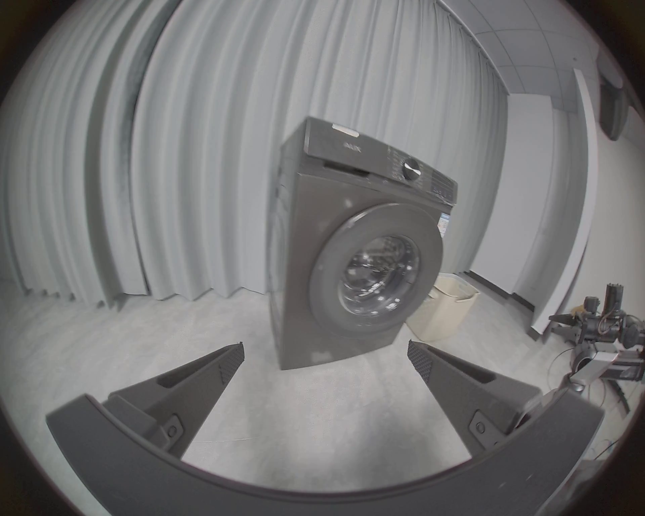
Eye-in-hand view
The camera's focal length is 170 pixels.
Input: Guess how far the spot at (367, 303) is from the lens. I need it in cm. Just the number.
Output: 64.3
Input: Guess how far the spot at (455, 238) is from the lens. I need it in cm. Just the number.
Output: 159.8
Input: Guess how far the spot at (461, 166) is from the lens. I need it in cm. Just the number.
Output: 120.0
